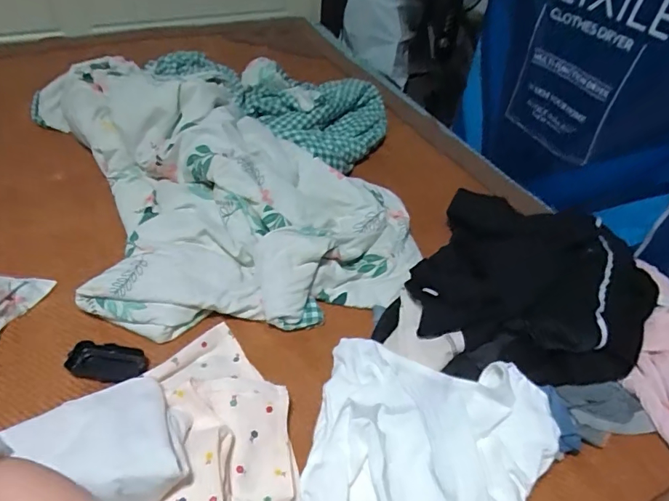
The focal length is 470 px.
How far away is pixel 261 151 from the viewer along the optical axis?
3.071ft

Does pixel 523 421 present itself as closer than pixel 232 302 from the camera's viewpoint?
Yes

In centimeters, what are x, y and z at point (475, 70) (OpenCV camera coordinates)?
(46.9, -60.3, 157.6)

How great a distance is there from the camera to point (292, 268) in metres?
0.784

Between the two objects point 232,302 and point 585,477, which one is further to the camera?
point 232,302

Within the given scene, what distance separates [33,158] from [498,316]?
1.097 metres

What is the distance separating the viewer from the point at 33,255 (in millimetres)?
853

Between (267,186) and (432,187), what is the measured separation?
0.360 metres

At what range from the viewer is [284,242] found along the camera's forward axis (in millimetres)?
808

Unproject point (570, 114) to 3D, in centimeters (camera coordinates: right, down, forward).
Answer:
(61.2, -35.4, 123.2)

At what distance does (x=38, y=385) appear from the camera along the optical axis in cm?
67.0

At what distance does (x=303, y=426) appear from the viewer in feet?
2.229

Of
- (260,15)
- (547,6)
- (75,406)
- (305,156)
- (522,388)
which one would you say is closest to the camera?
(75,406)

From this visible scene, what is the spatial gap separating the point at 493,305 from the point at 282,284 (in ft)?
1.092

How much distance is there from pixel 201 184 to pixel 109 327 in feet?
1.073

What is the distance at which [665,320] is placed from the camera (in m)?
0.749

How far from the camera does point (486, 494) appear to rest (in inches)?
22.54

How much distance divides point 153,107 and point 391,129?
0.591 metres

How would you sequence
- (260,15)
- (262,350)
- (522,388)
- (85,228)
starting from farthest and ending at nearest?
(260,15), (85,228), (262,350), (522,388)

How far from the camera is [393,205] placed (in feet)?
3.109

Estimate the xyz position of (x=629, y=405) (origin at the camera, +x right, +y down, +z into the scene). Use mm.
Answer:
(427, 225, 690)

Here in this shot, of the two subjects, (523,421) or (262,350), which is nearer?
(523,421)

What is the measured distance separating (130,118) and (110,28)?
83.0 centimetres
